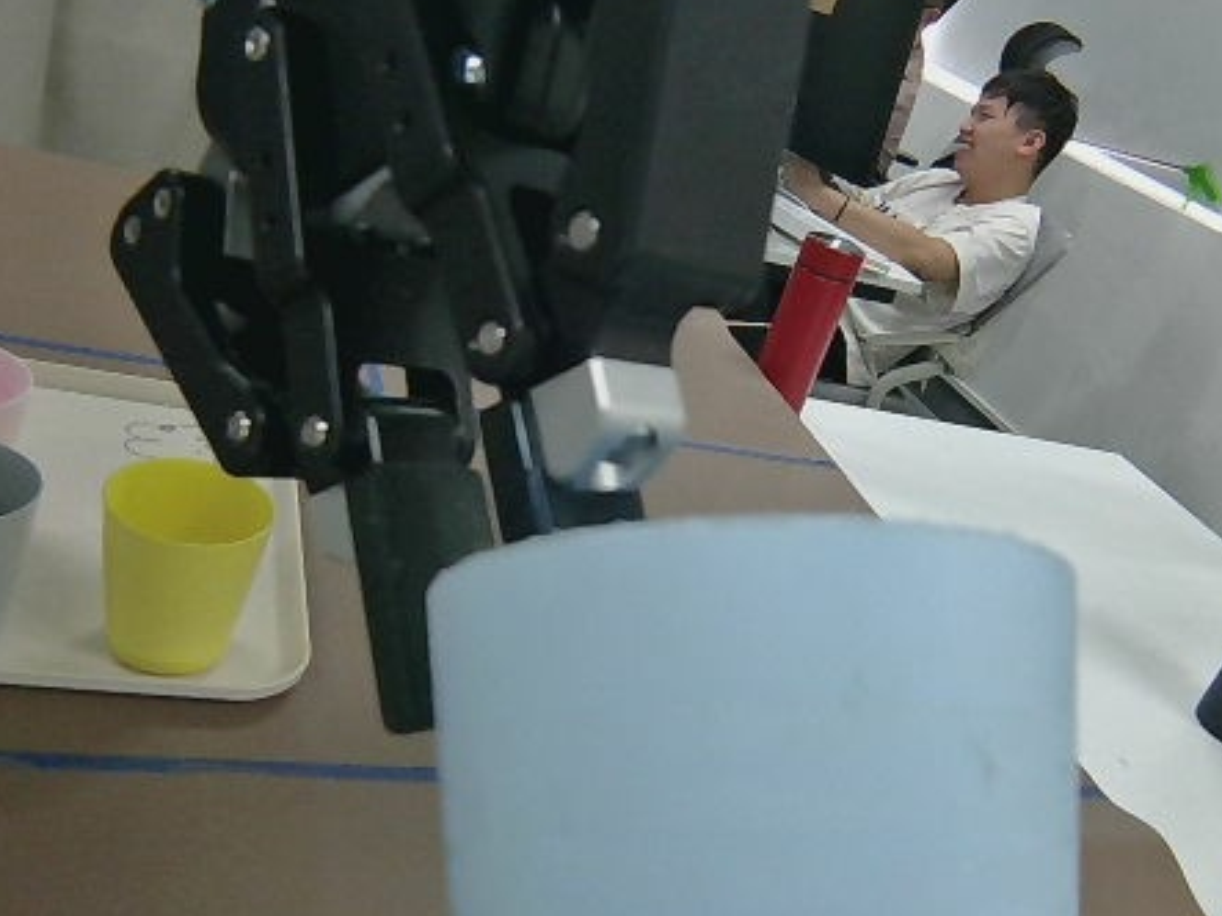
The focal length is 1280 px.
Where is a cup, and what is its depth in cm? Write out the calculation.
Position in the image: (166, 605)
Endpoints: (187, 459), (187, 671)
Size in the image = 671 - 459 = 212 px
Real size ≈ 10.2 cm
Depth = focal length * real size / size in the image = 1280 * 10.2 / 212 = 61.6 cm
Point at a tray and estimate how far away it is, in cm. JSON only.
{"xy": [92, 420], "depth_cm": 78.6}
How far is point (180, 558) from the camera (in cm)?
56.2
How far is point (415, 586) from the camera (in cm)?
18.6
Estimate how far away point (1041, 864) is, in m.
0.112
